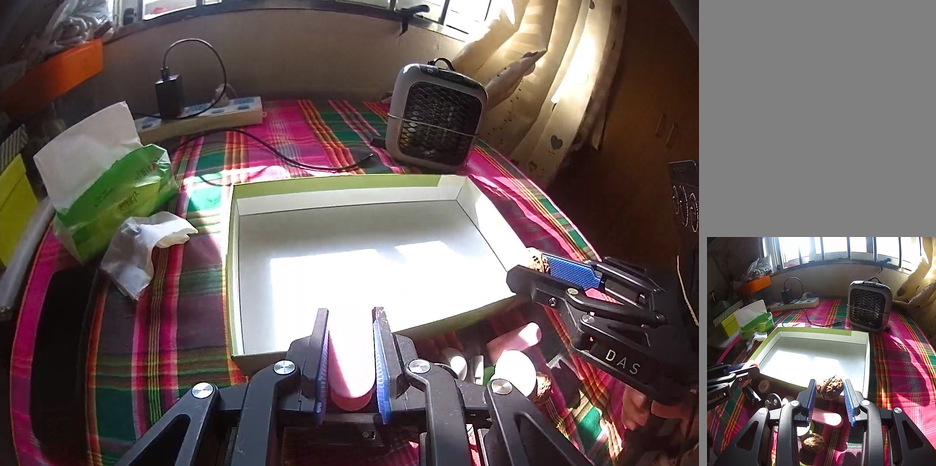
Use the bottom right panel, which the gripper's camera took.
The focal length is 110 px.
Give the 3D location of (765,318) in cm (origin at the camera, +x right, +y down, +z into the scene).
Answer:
(-20.8, -12.2, 34.8)

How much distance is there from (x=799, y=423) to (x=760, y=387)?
0.15 m

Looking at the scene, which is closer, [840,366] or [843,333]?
[840,366]

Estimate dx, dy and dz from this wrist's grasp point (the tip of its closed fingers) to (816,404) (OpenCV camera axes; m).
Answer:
(-0.018, 0.044, 0.032)

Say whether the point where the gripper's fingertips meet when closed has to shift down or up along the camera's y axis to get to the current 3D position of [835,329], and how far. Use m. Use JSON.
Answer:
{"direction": "up", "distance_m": 0.089}

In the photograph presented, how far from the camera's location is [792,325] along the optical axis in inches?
13.64

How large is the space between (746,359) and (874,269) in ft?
2.18

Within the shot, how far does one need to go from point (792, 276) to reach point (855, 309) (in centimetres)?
51.2

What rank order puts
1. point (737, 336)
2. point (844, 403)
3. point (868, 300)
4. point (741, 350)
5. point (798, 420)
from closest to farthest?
point (798, 420)
point (844, 403)
point (868, 300)
point (741, 350)
point (737, 336)

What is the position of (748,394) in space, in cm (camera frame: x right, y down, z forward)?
(-13.9, 7.9, 15.8)

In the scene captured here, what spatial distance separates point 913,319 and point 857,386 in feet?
1.39

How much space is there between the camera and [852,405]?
72mm

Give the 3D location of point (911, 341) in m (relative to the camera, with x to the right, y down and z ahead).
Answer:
(0.257, -0.030, 0.230)

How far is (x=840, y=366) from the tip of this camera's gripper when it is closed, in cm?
8.3

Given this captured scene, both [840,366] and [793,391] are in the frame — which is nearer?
[793,391]

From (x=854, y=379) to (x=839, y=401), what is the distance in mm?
50

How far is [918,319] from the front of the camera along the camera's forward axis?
1.075 feet

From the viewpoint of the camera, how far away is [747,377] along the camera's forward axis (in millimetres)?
132

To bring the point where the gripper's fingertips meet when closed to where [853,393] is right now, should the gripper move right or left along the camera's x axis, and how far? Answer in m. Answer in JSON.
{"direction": "right", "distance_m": 0.019}

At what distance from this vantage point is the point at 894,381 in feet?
0.54

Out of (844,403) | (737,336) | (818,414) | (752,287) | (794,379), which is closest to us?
(818,414)

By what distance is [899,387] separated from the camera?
153 mm

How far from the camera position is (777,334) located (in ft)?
0.95

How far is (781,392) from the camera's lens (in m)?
0.17

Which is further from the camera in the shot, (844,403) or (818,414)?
(844,403)

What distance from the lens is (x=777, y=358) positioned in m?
0.24

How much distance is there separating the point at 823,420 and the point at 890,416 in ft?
0.30
